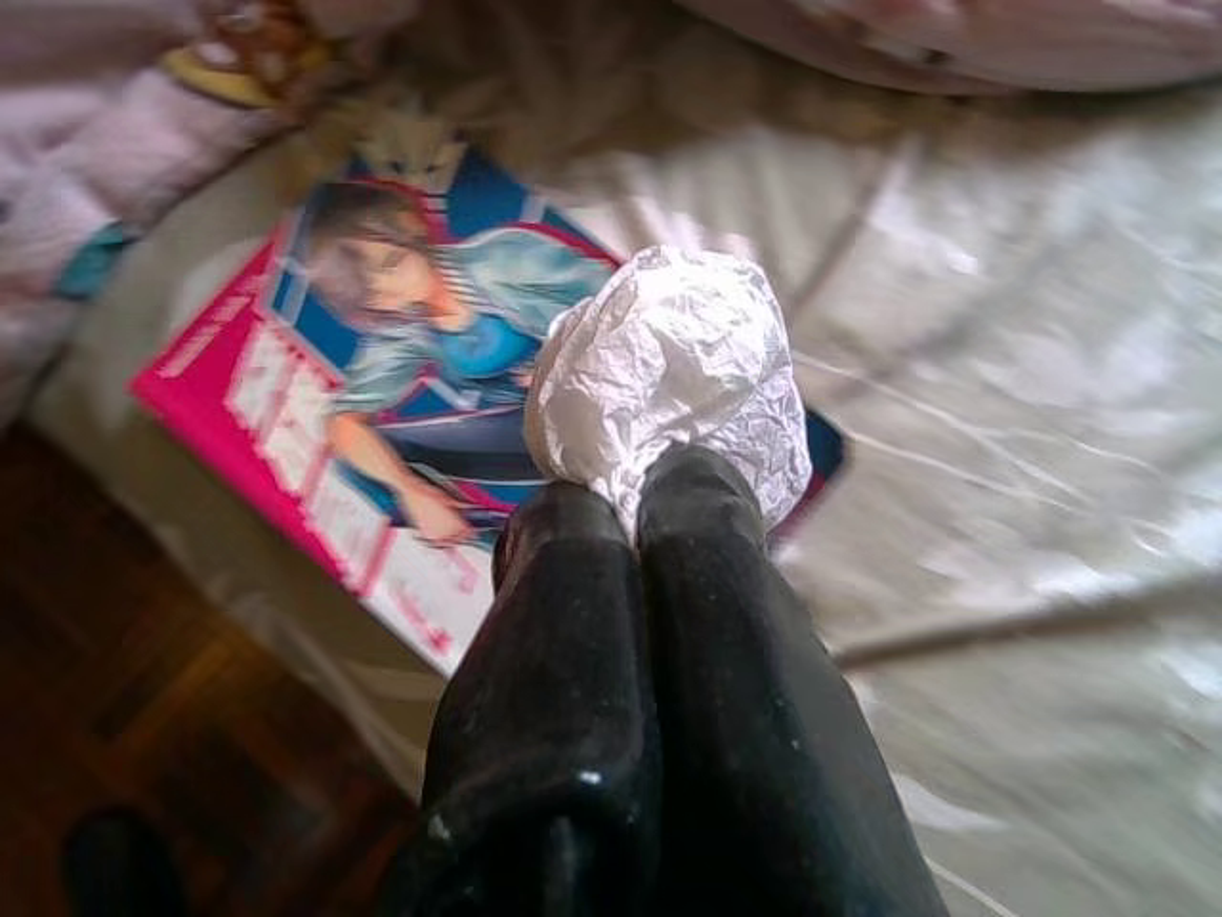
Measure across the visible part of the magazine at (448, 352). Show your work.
Physical size: about 14.2 cm
Edge pixels: (284, 534), (568, 222)
Size in pixels = sqrt((568 - 284)^2 + (534 - 222)^2) = 422 px
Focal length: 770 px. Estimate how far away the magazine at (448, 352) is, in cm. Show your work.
Distance = focal length * physical size / size in pixels = 770 * 14.2 / 422 = 25.9 cm
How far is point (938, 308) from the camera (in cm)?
28.2
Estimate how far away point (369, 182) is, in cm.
26.7
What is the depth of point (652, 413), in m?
0.092
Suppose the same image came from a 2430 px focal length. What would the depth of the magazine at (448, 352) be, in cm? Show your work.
Distance = focal length * physical size / size in pixels = 2430 * 14.2 / 422 = 81.8 cm
